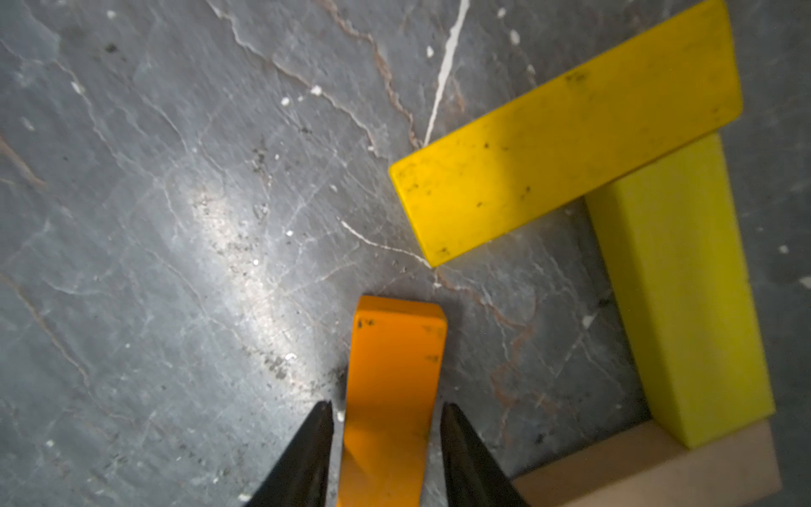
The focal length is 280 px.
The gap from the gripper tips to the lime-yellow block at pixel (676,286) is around 0.09 m.
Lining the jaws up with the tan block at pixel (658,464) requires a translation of 0.09 m to the right and 0.01 m down.
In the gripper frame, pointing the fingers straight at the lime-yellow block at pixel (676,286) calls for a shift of 0.08 m to the right and 0.04 m up.
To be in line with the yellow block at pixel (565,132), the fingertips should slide 0.04 m to the right.
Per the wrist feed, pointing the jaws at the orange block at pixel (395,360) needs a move up.
